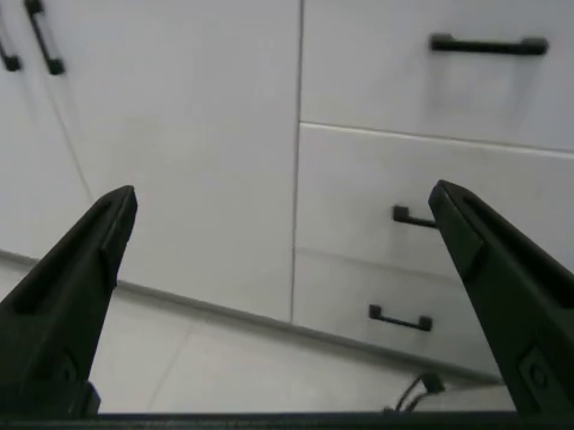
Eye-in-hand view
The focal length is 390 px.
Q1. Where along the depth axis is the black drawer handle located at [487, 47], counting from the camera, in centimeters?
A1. 39.0 cm

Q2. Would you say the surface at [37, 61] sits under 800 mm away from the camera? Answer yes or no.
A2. yes

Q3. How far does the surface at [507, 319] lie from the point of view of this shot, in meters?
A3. 0.098 m

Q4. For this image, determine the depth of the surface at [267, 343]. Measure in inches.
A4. 31.6 in

